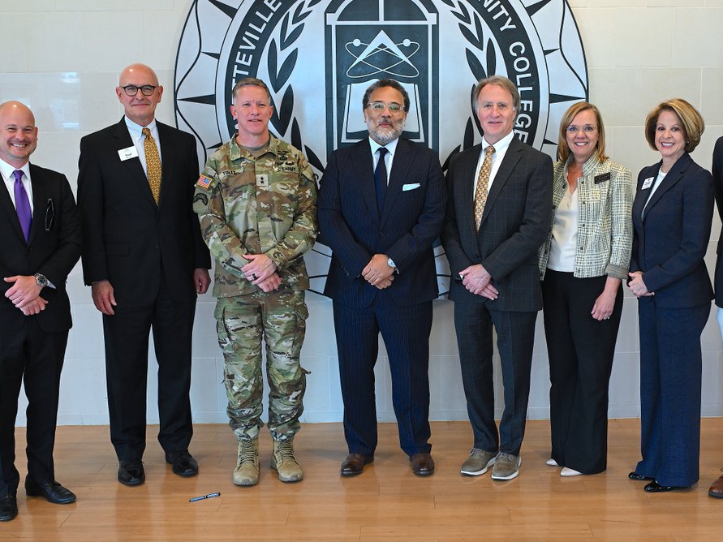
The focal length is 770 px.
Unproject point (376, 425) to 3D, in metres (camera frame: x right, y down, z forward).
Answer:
(0.07, 0.77, 3.85)

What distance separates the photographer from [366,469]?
3799 millimetres

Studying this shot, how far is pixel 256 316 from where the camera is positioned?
144 inches

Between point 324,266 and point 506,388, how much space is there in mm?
1298

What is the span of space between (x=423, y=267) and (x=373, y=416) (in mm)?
790

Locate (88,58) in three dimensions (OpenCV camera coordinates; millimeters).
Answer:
(-1508, -1176, 4377)

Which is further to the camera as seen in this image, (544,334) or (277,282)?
(544,334)

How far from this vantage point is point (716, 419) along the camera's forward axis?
4.45 m

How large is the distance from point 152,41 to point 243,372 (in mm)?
1967

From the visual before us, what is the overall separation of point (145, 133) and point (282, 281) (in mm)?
944

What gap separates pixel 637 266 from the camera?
341 cm

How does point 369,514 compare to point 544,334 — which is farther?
point 544,334

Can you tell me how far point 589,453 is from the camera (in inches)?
142

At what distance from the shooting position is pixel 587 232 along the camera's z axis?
3446 mm

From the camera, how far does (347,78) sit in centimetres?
427

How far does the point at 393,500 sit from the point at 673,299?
1508 mm

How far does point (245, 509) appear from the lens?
11.0ft

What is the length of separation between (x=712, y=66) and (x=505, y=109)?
1533mm

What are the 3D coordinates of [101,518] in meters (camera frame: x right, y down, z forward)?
(-1.09, 1.04, 3.32)

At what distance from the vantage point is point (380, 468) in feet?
12.5
